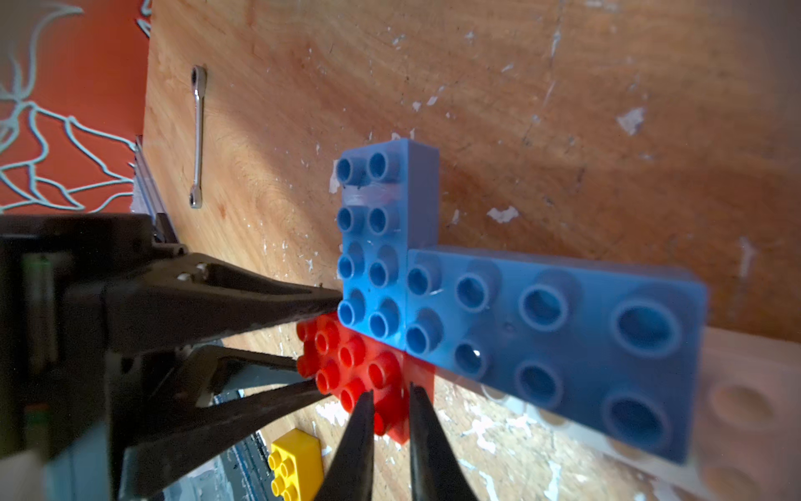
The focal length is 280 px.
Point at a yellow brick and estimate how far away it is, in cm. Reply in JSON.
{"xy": [293, 460], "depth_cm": 18.6}
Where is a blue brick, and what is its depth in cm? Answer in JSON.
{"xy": [388, 174], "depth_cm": 8.7}
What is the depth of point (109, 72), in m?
0.441
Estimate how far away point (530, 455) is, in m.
0.109
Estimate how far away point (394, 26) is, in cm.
14.2
